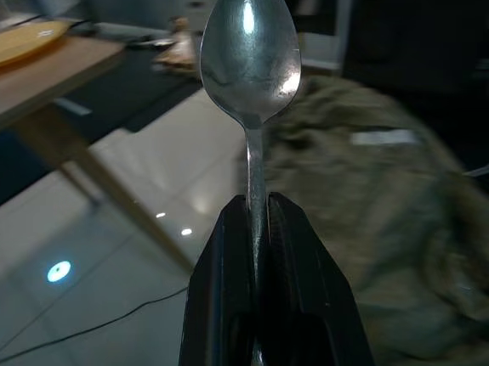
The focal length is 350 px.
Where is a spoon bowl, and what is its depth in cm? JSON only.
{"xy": [251, 46], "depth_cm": 13.1}
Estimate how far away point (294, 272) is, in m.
0.071
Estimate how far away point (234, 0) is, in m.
0.135
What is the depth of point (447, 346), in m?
0.474
